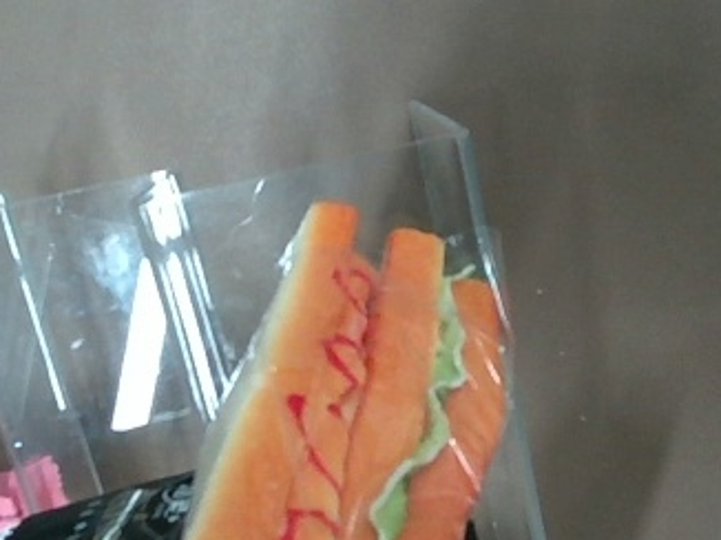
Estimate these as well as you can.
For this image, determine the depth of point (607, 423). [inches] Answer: around 15 inches
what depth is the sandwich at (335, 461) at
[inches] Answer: around 5 inches
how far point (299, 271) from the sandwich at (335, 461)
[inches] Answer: around 2 inches
